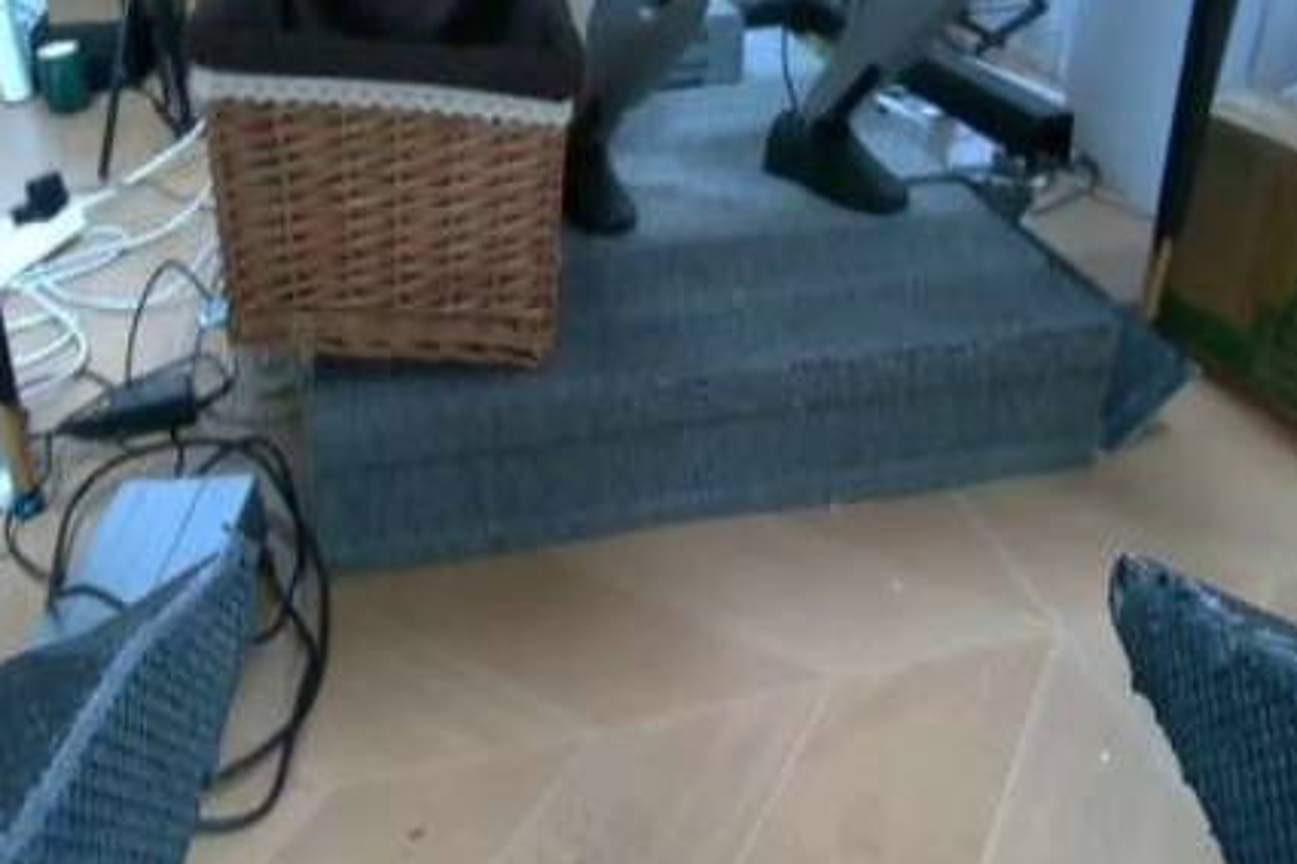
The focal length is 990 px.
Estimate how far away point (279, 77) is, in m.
0.781
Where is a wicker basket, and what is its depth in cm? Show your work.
Location: (386, 209)
Endpoints: (218, 210), (559, 232)
Apparent size = √((559 - 218)² + (232 - 210)²) = 342 px
True size ≈ 29.0 cm
Depth = focal length · true size / apparent size = 990 · 29.0 / 342 = 83.9 cm
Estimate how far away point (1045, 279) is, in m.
1.015
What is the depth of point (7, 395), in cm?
94.7
